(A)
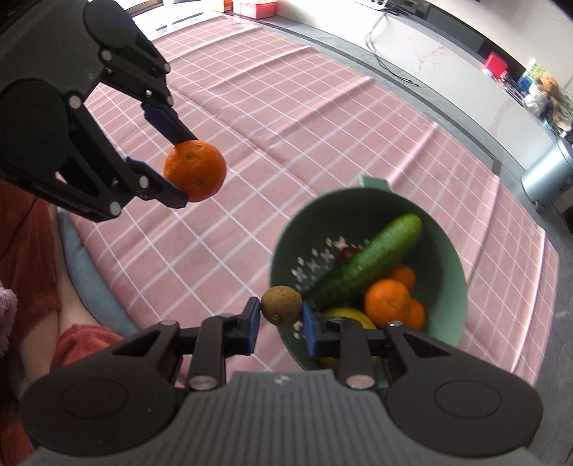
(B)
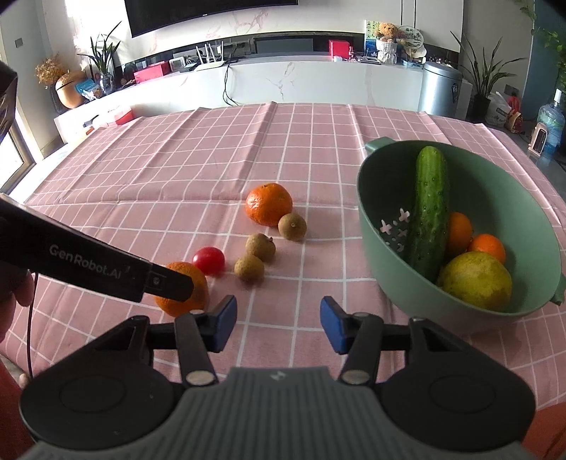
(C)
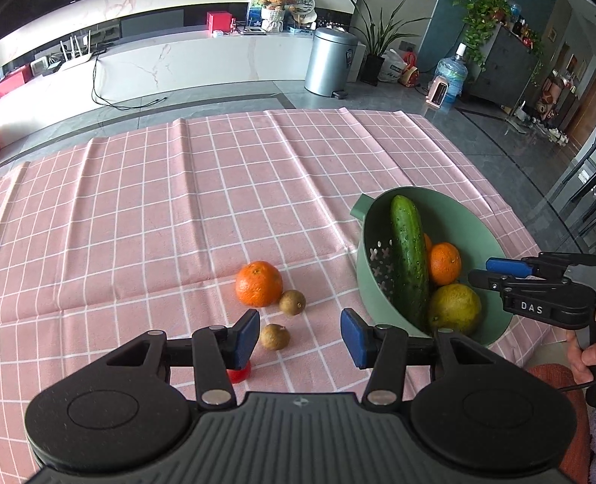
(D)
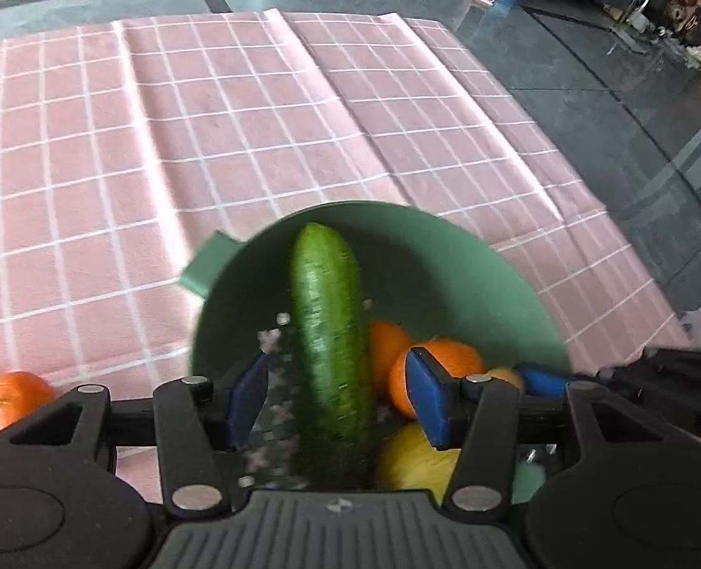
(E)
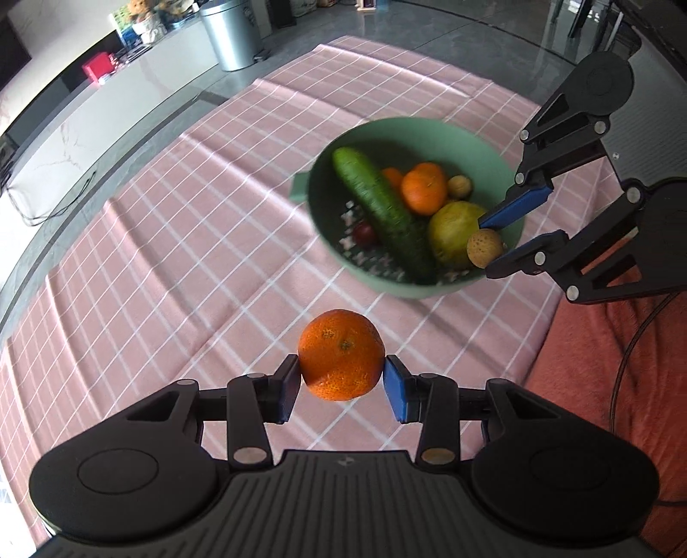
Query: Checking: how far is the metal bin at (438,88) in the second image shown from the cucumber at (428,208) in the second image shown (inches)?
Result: 57.7 inches
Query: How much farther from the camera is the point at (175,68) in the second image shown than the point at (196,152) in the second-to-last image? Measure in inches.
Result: 49.5 inches
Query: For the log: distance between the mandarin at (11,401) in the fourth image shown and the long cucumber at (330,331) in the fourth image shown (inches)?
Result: 6.2 inches
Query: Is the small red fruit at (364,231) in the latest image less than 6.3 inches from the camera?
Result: No
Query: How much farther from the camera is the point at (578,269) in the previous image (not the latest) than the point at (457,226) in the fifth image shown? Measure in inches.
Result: 5.5 inches
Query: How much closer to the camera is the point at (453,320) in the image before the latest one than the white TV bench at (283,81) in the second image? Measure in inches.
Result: 45.8 inches
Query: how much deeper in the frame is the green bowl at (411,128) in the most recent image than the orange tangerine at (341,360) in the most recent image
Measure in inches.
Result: 6.5 inches
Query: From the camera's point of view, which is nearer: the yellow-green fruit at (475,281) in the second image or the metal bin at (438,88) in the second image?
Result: The yellow-green fruit
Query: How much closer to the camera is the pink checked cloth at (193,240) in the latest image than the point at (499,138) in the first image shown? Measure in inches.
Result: 30.1 inches
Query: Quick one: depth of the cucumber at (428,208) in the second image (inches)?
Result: 7.7 inches
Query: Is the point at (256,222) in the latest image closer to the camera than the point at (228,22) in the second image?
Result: Yes
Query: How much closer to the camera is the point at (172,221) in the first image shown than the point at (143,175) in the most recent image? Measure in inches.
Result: 4.6 inches
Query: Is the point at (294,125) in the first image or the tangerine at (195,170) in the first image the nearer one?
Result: The tangerine at (195,170) in the first image
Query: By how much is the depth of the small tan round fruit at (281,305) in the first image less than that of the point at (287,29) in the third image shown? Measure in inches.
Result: 49.6 inches
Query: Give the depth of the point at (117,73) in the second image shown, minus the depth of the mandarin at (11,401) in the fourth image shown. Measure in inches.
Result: 56.0 inches
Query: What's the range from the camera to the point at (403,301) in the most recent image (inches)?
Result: 11.9 inches
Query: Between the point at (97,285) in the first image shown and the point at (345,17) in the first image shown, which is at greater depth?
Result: The point at (345,17) in the first image shown
